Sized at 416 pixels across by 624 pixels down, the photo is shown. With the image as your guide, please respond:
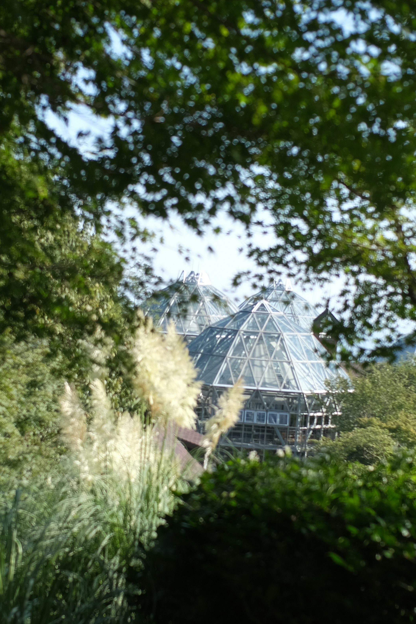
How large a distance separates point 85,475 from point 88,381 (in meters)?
2.75

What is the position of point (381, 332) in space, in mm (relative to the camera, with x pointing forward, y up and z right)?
(6063, -142, 1183)

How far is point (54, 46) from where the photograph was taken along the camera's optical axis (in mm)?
3891

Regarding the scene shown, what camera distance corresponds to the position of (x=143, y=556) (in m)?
3.81

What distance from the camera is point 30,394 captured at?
15044mm

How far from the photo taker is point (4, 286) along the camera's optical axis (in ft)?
13.7

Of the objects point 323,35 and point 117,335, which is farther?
point 117,335

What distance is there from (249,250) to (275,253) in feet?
0.64

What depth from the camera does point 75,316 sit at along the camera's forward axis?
4438 millimetres

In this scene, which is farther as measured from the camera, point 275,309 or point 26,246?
point 275,309

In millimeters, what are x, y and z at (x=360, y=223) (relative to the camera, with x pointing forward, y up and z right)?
(5838, 578, 999)

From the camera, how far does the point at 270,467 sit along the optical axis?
12.2 ft

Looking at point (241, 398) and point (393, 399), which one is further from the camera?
point (393, 399)

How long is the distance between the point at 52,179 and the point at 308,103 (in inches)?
70.5

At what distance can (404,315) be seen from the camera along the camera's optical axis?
19.7 ft

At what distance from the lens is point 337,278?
20.4ft

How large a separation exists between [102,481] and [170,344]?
125cm

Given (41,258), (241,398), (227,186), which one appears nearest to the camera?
(227,186)

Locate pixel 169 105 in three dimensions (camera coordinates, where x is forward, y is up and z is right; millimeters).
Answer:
(3345, 770, -145)

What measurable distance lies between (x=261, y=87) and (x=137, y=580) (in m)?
1.99

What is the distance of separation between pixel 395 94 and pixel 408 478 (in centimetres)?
173

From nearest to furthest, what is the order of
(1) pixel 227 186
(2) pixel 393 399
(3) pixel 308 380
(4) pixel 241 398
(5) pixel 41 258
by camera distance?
(1) pixel 227 186
(5) pixel 41 258
(4) pixel 241 398
(2) pixel 393 399
(3) pixel 308 380

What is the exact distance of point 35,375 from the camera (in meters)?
14.4
